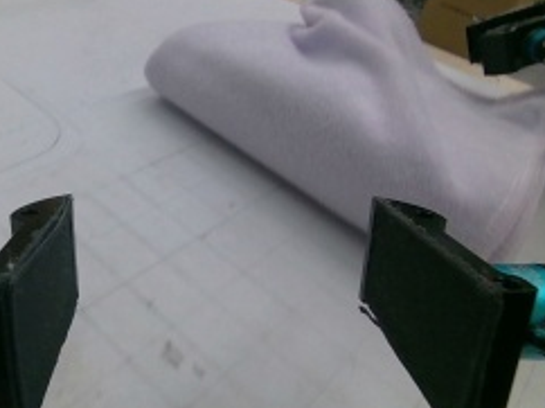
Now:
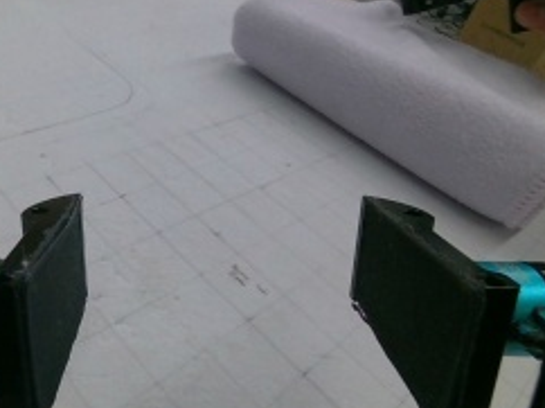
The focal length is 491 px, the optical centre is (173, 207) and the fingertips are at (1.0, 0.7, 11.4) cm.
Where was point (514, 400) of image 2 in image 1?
out of view
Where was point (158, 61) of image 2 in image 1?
[91, 93]
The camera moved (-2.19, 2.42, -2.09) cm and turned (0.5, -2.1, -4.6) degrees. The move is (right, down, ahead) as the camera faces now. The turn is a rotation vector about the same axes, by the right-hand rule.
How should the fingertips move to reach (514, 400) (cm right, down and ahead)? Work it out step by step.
Same point in image 1: out of view, so can't triangulate
Depth by eye ~ 15.8 cm
Right of the camera ~ 11.1 cm
Down from the camera ~ 6.3 cm
Offset = (right, down, depth) - fingertips = (11.1, 6.3, 15.8) - (1.0, 0.7, 11.4) = (10.1, 5.6, 4.4) cm
Between the fingers? no
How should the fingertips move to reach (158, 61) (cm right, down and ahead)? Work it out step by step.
Same point in image 1: (91, 93)
Lens distortion: small
Without the rotation = (91, 93) rotated by (-0.5, 2.1, 4.6) degrees = (119, 93)
Disparity in x = 119 - 158 = -39 px
Pixels from centre = 119 - 173 = -54 px
Depth = (focal length * move right - pixels from centre * move ahead) / disparity = (491 * (-2.19) - (-54) * (-2.09)) / (-39) = (-1075.29 - 112.86) / (-39) = -1188.15 / (-39) = 30.5 cm
Right of the camera = (x - centre x) * depth / focal length = (158 - 173) * 30.5 / 491 = -0.9 cm
Down from the camera = (y - centre y) * depth / focal length = (61 - 207) * 30.5 / 491 = -9.1 cm
Offset = (right, down, depth) - fingertips = (-0.9, -9.1, 30.5) - (1.0, 0.7, 11.4) = (-1.9, -9.8, 19.1) cm
Between the fingers? no
